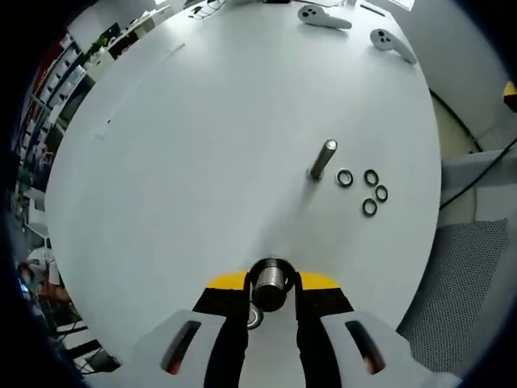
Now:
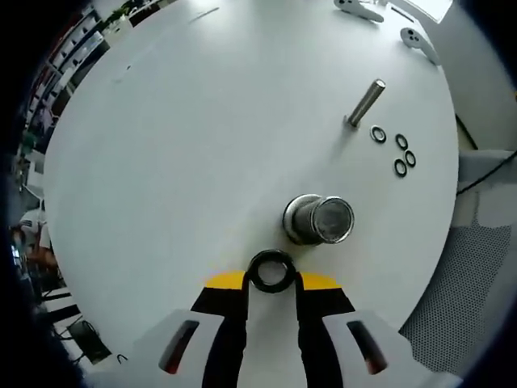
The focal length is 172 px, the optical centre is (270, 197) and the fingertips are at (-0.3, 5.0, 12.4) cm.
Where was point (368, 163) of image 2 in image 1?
[334, 210]
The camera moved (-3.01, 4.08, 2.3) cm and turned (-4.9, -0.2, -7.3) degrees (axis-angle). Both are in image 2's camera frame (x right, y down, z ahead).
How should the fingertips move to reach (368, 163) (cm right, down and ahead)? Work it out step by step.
Match in image 1: (334, 210)
Lens distortion: too large to triangulate
Estimated depth ~ 14.1 cm
Right of the camera ~ 9.3 cm
Down from the camera ~ -3.2 cm
Offset = (right, down, depth) - fingertips = (9.3, -3.2, 14.1) - (-0.3, 5.0, 12.4) = (9.6, -8.2, 1.7) cm
If I closed now, would that point be between the fingertips? no
